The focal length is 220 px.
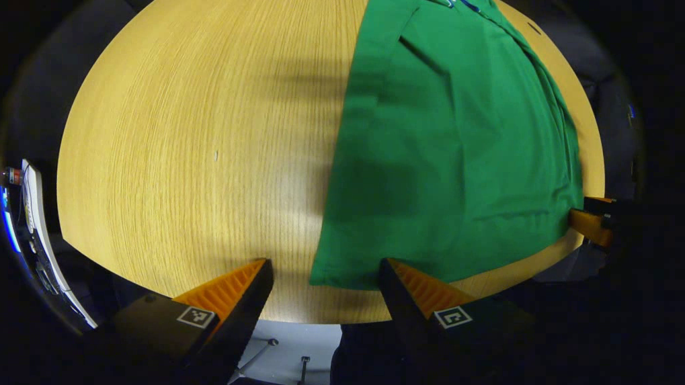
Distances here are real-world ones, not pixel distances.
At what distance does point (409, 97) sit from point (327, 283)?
148 millimetres

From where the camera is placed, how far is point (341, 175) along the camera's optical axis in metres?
0.124

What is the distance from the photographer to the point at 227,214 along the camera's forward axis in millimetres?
118

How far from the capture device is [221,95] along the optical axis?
11.4cm

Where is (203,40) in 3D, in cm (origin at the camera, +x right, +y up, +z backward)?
(-11.7, 14.6, -10.8)

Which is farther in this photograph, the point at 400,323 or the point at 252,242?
the point at 252,242

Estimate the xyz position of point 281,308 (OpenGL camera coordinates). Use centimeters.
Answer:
(-4.0, -9.1, -12.4)

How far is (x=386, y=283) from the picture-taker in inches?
4.66

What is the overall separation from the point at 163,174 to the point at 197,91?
7.2 cm

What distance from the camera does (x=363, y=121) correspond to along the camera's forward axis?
12.4cm

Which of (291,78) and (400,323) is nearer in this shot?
(400,323)

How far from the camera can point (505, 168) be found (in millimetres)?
131

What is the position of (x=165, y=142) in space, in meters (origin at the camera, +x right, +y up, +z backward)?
(-0.126, 0.038, -0.110)

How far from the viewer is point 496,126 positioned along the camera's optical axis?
131 mm

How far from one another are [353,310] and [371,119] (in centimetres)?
14.4

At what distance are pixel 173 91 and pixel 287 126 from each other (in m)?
0.106

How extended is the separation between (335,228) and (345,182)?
3.1cm

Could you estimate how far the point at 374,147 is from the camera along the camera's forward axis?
0.125 metres

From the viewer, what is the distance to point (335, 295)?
0.128m

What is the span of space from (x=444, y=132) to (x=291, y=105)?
0.101 meters
